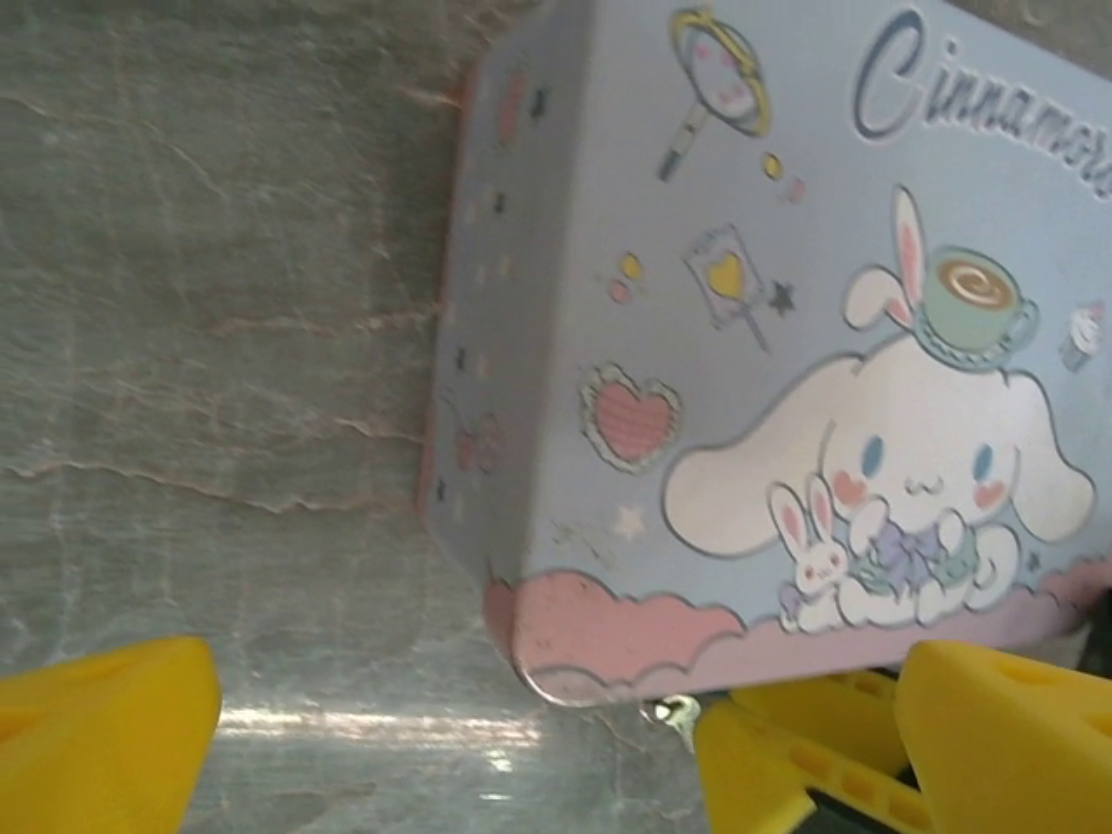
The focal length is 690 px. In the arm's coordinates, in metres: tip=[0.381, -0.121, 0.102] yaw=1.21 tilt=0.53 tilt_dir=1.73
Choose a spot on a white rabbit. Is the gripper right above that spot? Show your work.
White rabbit: pixel (808, 603)
Going straight down, the gripper lands at: (500, 610)
Gap right in the picture ≈ 0.062 m
Gap up in the picture ≈ -0.011 m
Picture right, in the arm's axes = (cos(yaw), sin(yaw)) = (cos(1.21), sin(1.21)) = (0.353, 0.936)
Picture up, in the arm's axes = (-sin(yaw), cos(yaw)) = (-0.936, 0.353)
Move = gap right × picture right + gap up × picture up = 0.062 × (0.353, 0.936) + (-0.011) × (-0.936, 0.353) = (0.032, 0.054) m
Target = tip + move = (0.381, -0.121) + (0.032, 0.054) = (0.413, -0.067) m
Length of the move = √(0.032² + 0.054²) = 0.063 m
Lined up (within 0.02 m)? 0.063 ≥ 0.02, so no
